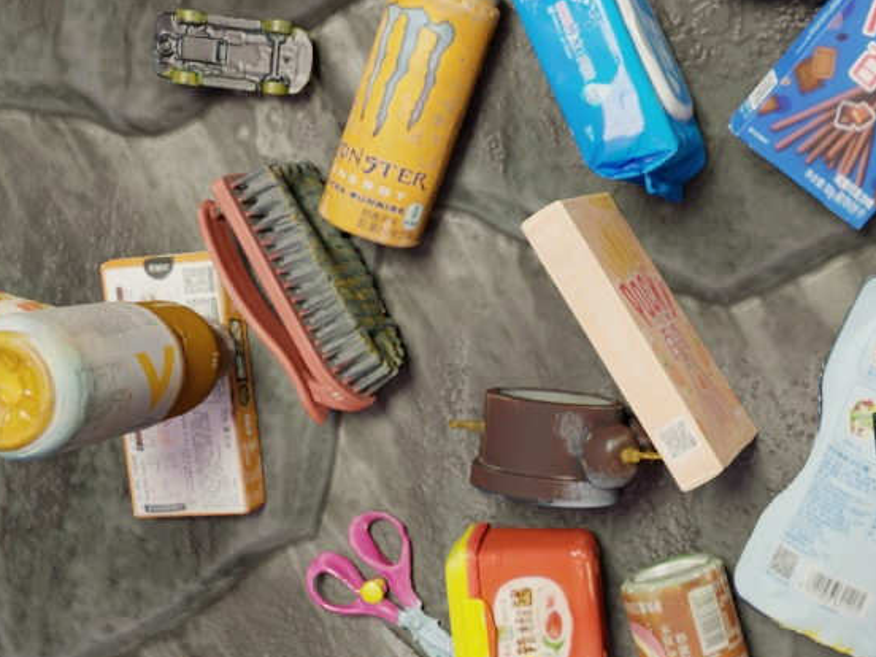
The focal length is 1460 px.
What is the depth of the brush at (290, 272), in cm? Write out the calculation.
Edge pixels: (243, 171), (365, 408)
True size across the line of sight: about 14.8 cm
Apparent size = sqrt((365 - 243)^2 + (408 - 171)^2) = 267 px
Distance from the camera = focal length * true size / apparent size = 1460 * 14.8 / 267 = 80.9 cm
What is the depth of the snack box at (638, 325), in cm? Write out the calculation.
Edge pixels: (556, 201), (723, 471)
True size across the line of sight: about 16.4 cm
Apparent size = sqrt((723 - 556)^2 + (471 - 201)^2) = 317 px
Distance from the camera = focal length * true size / apparent size = 1460 * 16.4 / 317 = 75.5 cm
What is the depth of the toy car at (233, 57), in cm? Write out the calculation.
Edge pixels: (154, 43), (314, 61)
True size across the line of sight: about 9.0 cm
Apparent size = sqrt((314 - 154)^2 + (61 - 43)^2) = 161 px
Distance from the camera = focal length * true size / apparent size = 1460 * 9.0 / 161 = 81.6 cm
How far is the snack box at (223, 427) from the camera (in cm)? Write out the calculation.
Edge pixels: (166, 255), (203, 517)
True size across the line of sight: about 15.4 cm
Apparent size = sqrt((203 - 166)^2 + (517 - 255)^2) = 265 px
Distance from the camera = focal length * true size / apparent size = 1460 * 15.4 / 265 = 84.8 cm
